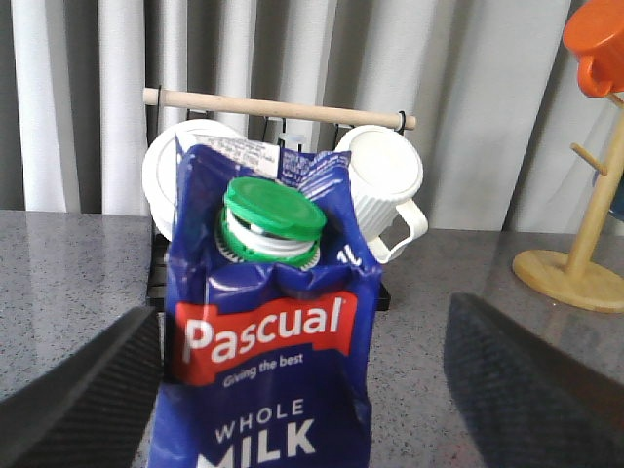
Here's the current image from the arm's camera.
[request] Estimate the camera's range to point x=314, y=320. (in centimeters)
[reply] 12.2 cm
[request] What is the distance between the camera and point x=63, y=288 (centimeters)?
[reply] 42.5 cm
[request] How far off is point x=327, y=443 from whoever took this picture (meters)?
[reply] 0.126 m
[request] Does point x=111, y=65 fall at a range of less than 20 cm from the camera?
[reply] nope
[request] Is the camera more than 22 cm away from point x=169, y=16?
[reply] yep
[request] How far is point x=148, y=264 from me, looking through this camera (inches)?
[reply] 18.9 in
